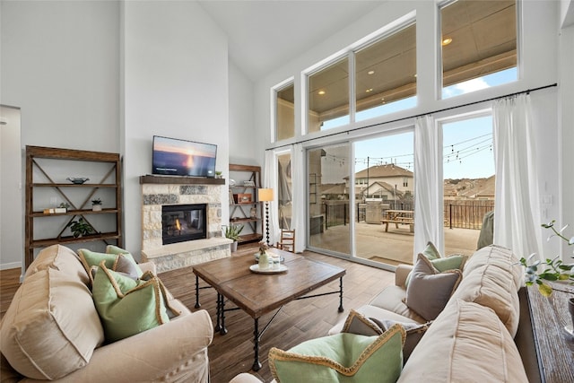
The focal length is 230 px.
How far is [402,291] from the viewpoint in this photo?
1.96 m

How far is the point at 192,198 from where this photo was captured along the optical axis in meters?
4.39

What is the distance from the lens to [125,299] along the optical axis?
1.20m

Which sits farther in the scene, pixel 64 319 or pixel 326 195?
pixel 326 195

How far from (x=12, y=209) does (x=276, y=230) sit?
4691mm

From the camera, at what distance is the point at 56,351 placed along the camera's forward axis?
0.87 m

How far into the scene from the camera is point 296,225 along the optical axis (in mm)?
4930

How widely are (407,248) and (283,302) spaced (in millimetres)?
2722

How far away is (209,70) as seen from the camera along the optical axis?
15.6 feet

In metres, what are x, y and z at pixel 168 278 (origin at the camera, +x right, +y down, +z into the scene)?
(-1.76, 1.29, 3.43)

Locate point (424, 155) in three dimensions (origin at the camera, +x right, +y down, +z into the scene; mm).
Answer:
(1911, -498, 3219)

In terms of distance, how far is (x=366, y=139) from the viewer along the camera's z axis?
13.3 ft

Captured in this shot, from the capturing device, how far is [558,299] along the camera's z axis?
114cm

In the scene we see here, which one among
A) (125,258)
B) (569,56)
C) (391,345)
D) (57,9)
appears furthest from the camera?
(57,9)

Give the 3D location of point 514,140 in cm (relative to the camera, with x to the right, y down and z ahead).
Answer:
(252, -57, 257)

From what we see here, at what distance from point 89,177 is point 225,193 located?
7.43 feet

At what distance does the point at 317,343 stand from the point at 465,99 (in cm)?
345

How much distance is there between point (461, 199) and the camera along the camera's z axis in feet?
10.4

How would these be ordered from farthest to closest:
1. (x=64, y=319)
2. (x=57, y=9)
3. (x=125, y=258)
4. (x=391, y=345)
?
1. (x=57, y=9)
2. (x=125, y=258)
3. (x=64, y=319)
4. (x=391, y=345)

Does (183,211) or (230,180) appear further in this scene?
(230,180)

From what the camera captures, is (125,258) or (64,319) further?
(125,258)

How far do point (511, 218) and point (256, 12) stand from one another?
5062 mm

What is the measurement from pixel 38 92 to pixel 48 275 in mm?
3846
